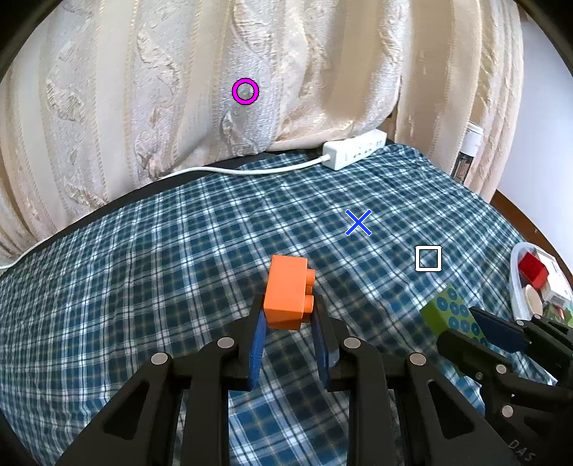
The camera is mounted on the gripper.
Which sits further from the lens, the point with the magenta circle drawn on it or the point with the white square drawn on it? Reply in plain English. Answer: Given the point with the white square drawn on it and the point with the magenta circle drawn on it, the farther one from the lens is the point with the magenta circle drawn on it.
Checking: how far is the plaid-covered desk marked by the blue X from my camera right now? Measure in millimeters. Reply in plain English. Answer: The camera sees the plaid-covered desk marked by the blue X at a depth of 260 millimetres.
